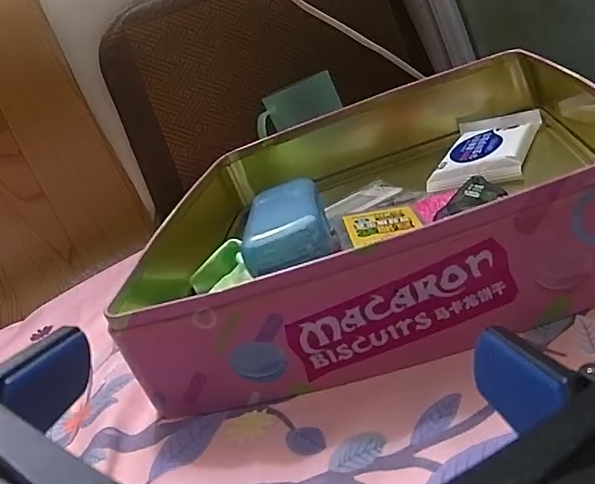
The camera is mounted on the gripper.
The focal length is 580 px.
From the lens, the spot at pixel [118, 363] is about 15 inches away.
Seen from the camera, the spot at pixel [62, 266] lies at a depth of 25 inches.
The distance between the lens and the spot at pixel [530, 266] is 10 inches.
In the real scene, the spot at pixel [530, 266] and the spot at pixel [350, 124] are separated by 13 inches, point to point.
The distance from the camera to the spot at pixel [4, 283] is 24 inches.
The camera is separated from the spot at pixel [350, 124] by 21 inches.
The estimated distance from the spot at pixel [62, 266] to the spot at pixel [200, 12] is 13 inches.
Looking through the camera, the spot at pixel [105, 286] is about 22 inches away.
